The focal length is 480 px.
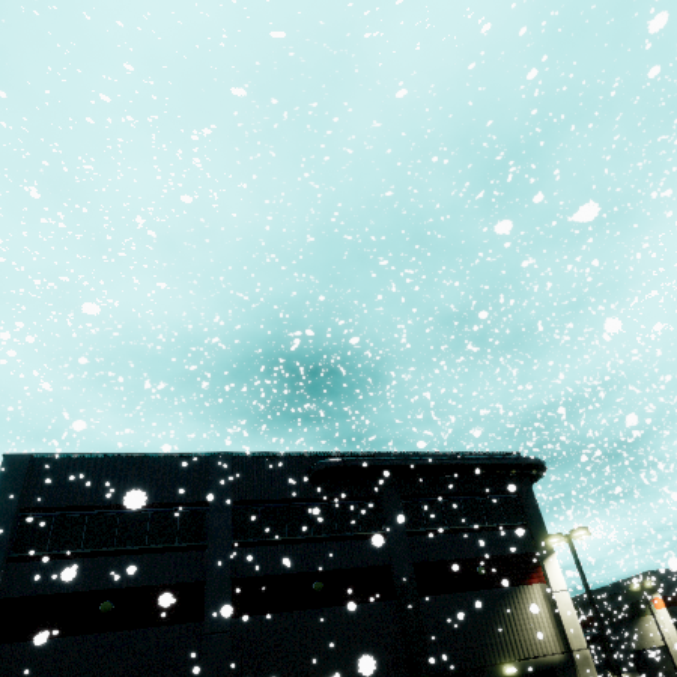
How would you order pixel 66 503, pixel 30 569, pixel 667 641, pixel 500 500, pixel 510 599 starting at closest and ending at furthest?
pixel 30 569 → pixel 66 503 → pixel 510 599 → pixel 500 500 → pixel 667 641

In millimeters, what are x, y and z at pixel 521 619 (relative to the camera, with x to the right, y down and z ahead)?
(8572, 13223, 20792)

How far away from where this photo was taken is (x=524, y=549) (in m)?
23.1

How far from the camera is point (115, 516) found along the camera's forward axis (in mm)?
20090

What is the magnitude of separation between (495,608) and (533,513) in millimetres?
5586

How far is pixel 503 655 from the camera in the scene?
19.6 m

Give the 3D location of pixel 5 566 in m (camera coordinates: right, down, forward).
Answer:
(-12.12, 8.56, 18.07)

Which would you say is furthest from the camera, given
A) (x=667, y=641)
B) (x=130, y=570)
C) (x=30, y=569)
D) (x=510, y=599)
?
(x=667, y=641)

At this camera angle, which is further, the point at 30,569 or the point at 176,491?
the point at 176,491

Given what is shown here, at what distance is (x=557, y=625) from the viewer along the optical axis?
68.8ft

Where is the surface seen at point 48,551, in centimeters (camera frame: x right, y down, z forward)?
(-1098, 836, 1878)

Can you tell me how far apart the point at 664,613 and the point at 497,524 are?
34.8m

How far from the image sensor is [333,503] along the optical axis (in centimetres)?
2242

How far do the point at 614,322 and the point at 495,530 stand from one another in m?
22.7

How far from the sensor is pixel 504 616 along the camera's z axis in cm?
2072

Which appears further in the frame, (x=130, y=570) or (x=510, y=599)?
(x=510, y=599)

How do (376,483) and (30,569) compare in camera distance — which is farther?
(376,483)

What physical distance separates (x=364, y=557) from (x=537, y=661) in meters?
8.98

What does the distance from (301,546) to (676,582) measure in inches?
1819

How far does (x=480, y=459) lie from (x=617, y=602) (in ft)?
131

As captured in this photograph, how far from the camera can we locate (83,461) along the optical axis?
69.4 feet

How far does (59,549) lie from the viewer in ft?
62.0

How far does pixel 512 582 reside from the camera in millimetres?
21810
